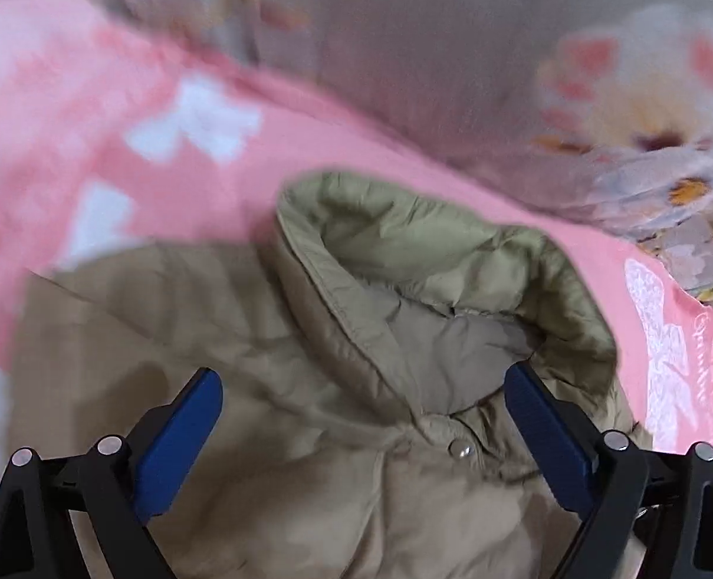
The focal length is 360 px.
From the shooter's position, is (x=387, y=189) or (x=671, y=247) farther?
(x=671, y=247)

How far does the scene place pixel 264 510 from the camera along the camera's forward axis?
0.444 ft

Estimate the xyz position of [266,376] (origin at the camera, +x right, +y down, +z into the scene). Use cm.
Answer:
(-4.4, 4.3, 17.2)

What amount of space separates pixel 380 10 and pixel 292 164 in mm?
135

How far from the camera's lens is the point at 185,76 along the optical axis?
24.3cm

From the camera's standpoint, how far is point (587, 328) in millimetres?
208

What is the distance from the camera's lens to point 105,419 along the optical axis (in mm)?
131

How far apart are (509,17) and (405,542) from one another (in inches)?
12.48

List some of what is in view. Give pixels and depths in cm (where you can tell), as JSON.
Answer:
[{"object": "pink blanket", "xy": [36, 145]}, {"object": "folded khaki quilted jacket", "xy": [361, 499], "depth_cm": 15.5}, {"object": "collar", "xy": [420, 257], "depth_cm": 20.6}]

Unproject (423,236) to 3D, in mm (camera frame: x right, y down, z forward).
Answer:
(37, -29, 197)

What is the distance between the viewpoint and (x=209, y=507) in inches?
5.28

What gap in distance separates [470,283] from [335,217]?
106mm

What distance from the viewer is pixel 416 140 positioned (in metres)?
0.33

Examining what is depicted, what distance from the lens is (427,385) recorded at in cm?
20.5

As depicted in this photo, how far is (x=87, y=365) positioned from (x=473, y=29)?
30.8 cm

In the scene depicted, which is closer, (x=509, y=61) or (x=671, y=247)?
(x=509, y=61)

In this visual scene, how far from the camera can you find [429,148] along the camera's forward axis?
330 millimetres

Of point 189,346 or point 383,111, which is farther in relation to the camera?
point 383,111
